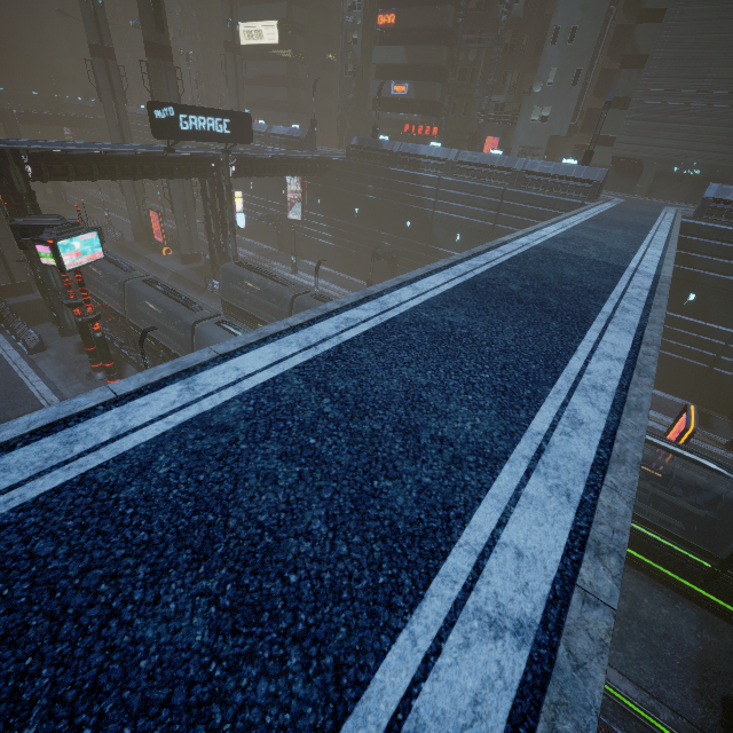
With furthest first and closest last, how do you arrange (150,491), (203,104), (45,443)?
(203,104)
(45,443)
(150,491)

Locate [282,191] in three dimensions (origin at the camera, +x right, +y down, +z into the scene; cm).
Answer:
(-1036, -2150, 4512)

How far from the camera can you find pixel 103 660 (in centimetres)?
211

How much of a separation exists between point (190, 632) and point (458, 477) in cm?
241

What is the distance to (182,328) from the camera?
72.2ft

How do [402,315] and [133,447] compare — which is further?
[402,315]

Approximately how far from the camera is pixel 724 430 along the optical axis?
25.1 m

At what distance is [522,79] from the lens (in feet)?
132

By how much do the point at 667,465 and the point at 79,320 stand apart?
31331mm

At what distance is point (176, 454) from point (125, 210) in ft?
237

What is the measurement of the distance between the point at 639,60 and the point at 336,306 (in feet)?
146

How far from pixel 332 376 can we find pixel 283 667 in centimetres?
304

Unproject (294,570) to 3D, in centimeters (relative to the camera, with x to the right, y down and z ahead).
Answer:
(-51, 147, 263)

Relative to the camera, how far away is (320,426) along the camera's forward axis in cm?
391

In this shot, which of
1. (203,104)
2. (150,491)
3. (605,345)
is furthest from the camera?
(203,104)

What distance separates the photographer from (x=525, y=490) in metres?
3.46

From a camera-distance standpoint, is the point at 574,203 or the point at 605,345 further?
the point at 574,203

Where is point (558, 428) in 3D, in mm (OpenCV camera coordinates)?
(2237, 728, 4273)

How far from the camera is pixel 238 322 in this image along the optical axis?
29.8 metres

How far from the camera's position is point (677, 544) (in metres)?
15.1

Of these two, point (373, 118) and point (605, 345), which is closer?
point (605, 345)

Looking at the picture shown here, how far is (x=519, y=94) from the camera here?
40812 mm

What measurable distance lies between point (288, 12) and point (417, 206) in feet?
123
